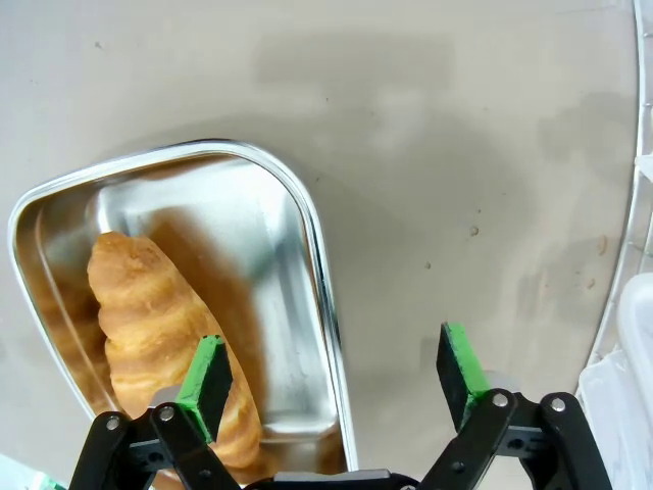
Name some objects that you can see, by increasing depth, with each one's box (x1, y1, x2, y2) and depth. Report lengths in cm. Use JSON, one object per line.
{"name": "white plastic container", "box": [617, 274, 653, 425], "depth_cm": 11.1}
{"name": "golden brown croissant", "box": [88, 232, 261, 470], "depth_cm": 13.6}
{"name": "silver metal tray", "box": [9, 140, 357, 473], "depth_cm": 16.3}

